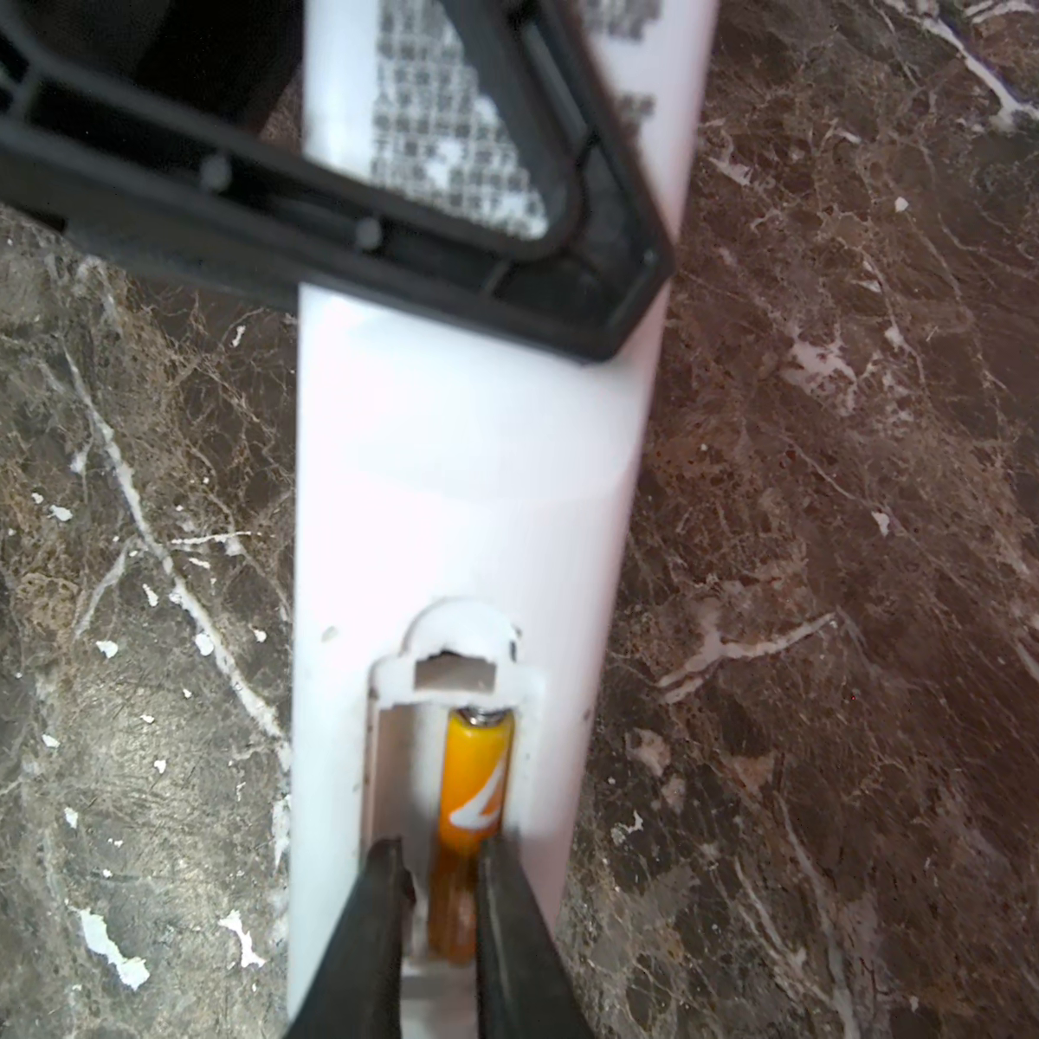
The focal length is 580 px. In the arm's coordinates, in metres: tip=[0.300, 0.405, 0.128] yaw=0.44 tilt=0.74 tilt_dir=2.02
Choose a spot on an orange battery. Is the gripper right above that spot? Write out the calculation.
Orange battery: pixel (479, 730)
Spot straight below the gripper: (428, 872)
Offset right in the image ≈ 0.007 m
Offset up in the image ≈ 0.021 m
Image right, in the arm's axes = (cos(yaw), sin(yaw)) = (cos(0.44), sin(0.44)) = (0.905, 0.426)
Image up, in the arm's axes = (-sin(yaw), cos(yaw)) = (-0.426, 0.905)
Move = offset right × image right + offset up × image up = 0.007 × (0.905, 0.426) + 0.021 × (-0.426, 0.905) = (-0.003, 0.022) m
Goal = tip + move = (0.300, 0.405) + (-0.003, 0.022) = (0.297, 0.427) m
Distance to move = √((-0.003)² + 0.022²) = 0.022 m
Lined up (within 0.02 m)? 0.022 ≥ 0.02, so no
